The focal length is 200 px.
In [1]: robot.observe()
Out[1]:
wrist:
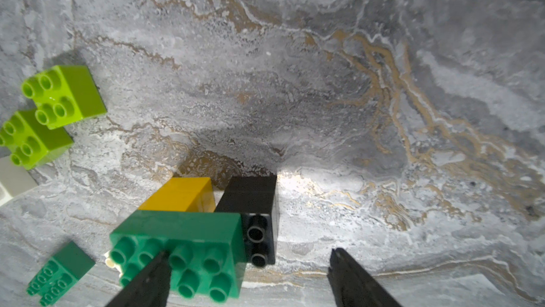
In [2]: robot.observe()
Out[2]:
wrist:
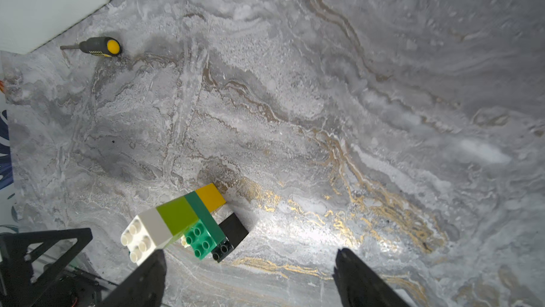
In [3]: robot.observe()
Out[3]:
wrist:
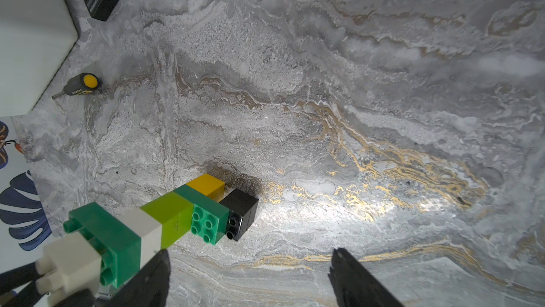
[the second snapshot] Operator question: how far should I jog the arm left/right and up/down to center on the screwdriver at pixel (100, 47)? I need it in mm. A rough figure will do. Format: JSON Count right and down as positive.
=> {"right_mm": -241, "down_mm": -78}
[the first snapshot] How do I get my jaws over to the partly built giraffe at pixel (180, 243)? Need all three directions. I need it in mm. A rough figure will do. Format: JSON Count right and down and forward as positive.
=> {"right_mm": -33, "down_mm": -12, "forward_mm": -2}
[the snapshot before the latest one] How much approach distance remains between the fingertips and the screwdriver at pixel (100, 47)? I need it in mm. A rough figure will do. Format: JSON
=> {"estimate_mm": 278}
